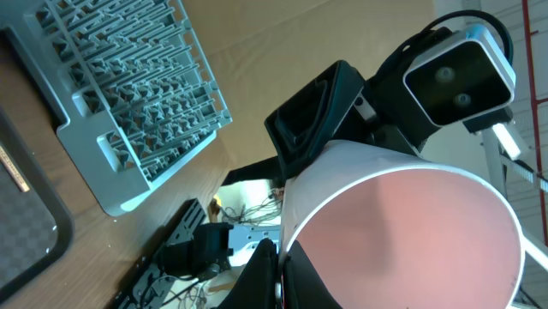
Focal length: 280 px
Please estimate the fingertips' distance from the black tray at column 35, row 243. (Unit: mm)
Answer:
415
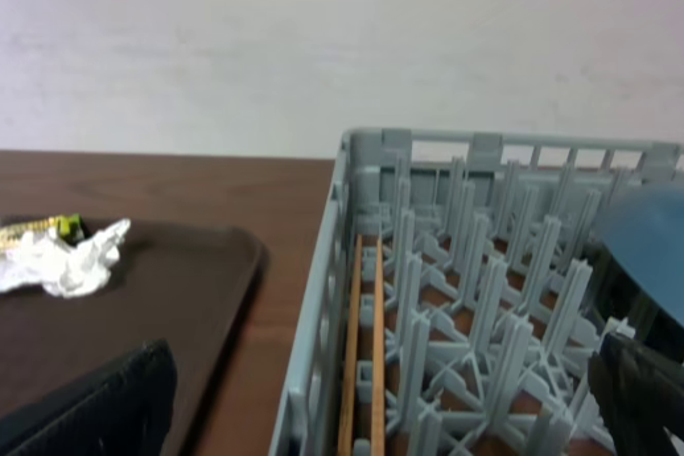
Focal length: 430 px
Please estimate the fingertips' distance from the white tissue at column 53, row 265. (Unit: mm)
Answer:
363
